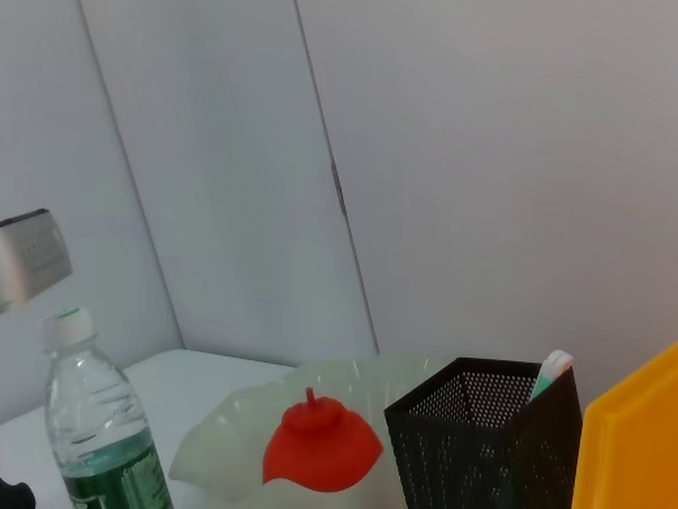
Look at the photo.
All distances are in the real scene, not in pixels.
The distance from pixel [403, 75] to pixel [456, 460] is 33 centimetres.
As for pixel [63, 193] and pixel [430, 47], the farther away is pixel [63, 193].
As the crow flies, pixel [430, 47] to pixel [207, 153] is 35 centimetres.
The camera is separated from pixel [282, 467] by 52 centimetres.
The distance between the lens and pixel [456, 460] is 38 centimetres.
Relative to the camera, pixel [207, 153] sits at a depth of 85 centimetres.
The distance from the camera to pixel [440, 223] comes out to 63 centimetres.
